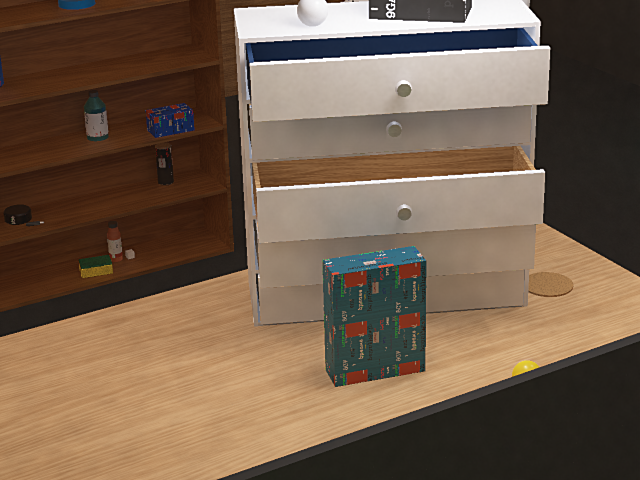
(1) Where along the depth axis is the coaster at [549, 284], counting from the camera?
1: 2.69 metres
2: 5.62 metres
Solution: 1
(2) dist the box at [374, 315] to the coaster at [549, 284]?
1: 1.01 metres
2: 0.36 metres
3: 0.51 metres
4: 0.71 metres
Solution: 3
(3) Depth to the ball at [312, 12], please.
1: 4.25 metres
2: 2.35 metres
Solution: 2
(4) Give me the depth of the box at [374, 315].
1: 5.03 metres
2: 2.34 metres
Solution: 2
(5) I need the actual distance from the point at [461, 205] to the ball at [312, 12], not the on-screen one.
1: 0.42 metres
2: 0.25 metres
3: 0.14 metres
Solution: 1
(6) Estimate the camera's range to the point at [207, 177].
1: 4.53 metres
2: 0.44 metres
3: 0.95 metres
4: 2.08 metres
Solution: 1
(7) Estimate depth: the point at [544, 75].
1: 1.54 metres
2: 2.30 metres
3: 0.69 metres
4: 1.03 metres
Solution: 2
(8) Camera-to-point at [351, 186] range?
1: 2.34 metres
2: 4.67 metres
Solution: 1
